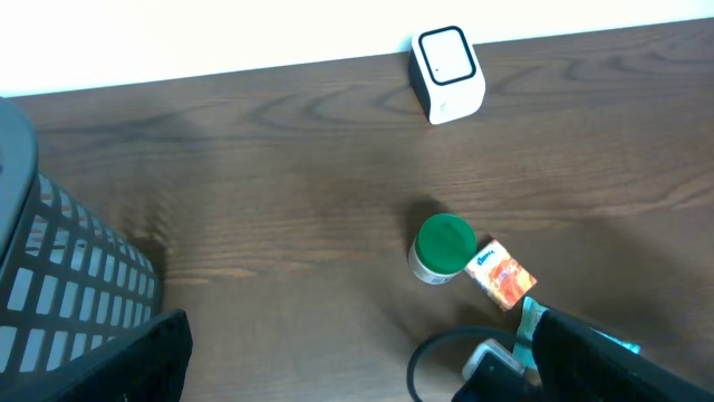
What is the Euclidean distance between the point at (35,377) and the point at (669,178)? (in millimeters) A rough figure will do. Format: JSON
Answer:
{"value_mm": 759}
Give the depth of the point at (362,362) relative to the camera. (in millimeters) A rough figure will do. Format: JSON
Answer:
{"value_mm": 434}
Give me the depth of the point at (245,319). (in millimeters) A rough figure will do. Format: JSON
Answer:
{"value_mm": 452}
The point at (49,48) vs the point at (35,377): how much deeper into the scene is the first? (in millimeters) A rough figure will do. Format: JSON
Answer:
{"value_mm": 289}
